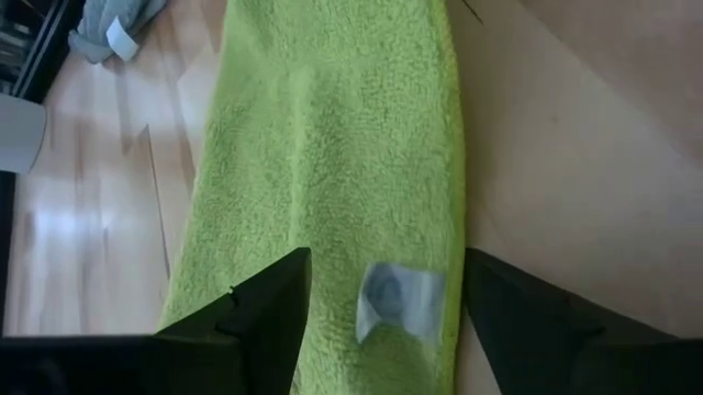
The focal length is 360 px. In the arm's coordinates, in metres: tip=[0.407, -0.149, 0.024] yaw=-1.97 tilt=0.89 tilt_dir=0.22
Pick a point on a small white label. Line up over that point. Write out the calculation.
Small white label: pixel (398, 301)
Spot straight below the gripper: (402, 266)
Offset right in the picture ≈ -0.003 m
Offset up in the picture ≈ -0.011 m
Picture right, in the arm's axes = (cos(yaw), sin(yaw)) = (cos(-1.97), sin(-1.97)) = (-0.389, -0.921)
Picture up, in the arm's axes = (-sin(yaw), cos(yaw)) = (0.921, -0.389)
Move = offset right × picture right + offset up × picture up = -0.003 × (-0.389, -0.921) + (-0.011) × (0.921, -0.389) = (-0.009, 0.007) m
Target = tip + move = (0.407, -0.149) + (-0.009, 0.007) = (0.398, -0.142) m
Length of the move = √((-0.009)² + 0.007²) = 0.011 m
Lined up before moving (within 0.02 m)? 0.011 < 0.02, so yes
